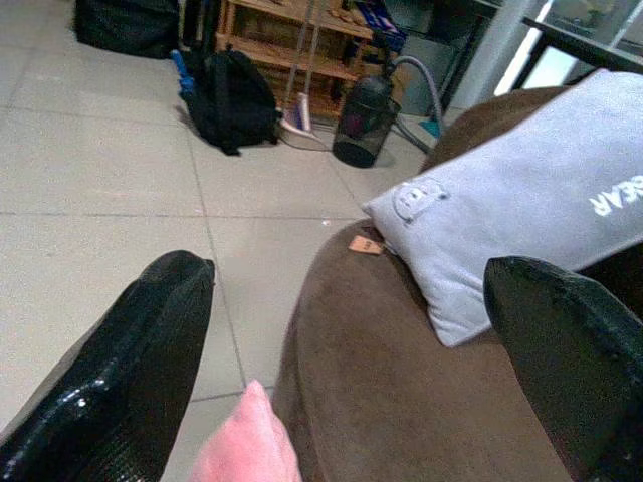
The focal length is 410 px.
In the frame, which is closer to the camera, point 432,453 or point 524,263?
point 524,263

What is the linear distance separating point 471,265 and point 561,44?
0.811 m

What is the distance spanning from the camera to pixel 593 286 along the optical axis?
7.4cm

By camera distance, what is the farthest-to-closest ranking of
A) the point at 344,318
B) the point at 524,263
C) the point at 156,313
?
the point at 344,318, the point at 524,263, the point at 156,313

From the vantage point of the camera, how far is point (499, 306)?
99 mm

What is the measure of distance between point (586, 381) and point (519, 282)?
0.025 meters

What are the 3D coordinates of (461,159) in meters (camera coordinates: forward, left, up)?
(0.562, -0.192, 0.111)

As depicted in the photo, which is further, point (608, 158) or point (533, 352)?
point (608, 158)

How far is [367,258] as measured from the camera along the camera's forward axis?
585 millimetres

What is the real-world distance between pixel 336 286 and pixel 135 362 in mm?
480

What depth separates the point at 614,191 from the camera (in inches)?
17.84

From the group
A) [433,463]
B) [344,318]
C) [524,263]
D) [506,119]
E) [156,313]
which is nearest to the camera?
[156,313]

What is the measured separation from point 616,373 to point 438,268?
0.431m

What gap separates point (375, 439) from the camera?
1.277 feet

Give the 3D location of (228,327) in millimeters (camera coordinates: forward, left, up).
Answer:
(891, 205, -193)

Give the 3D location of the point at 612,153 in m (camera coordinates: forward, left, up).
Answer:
(0.463, -0.330, 0.099)

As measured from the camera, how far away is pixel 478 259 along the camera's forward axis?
1.537ft

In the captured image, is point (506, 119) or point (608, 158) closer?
point (608, 158)

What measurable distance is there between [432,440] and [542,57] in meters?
1.132

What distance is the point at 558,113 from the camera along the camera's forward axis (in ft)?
1.721

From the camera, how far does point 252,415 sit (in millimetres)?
412

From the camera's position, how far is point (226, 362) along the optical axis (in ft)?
2.717

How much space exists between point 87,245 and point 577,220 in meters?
0.968
